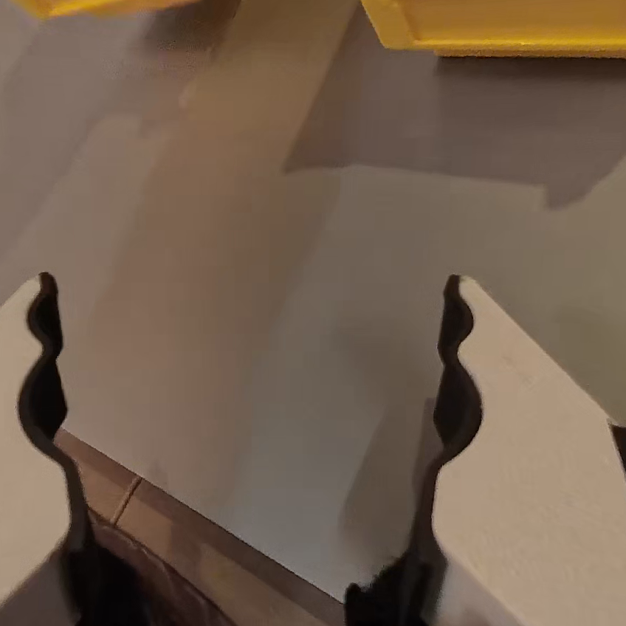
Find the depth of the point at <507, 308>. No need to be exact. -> About 20cm.
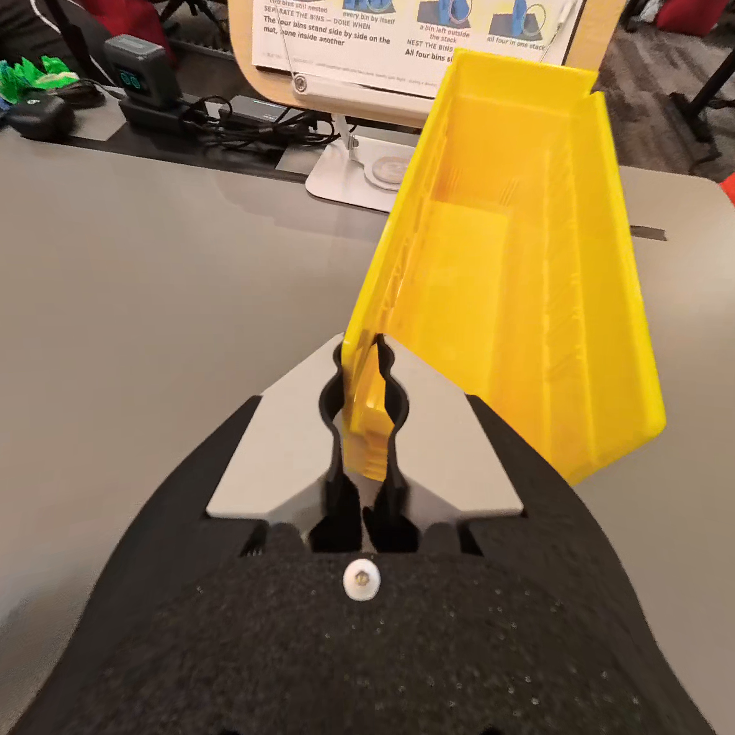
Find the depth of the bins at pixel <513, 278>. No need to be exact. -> About 25cm.
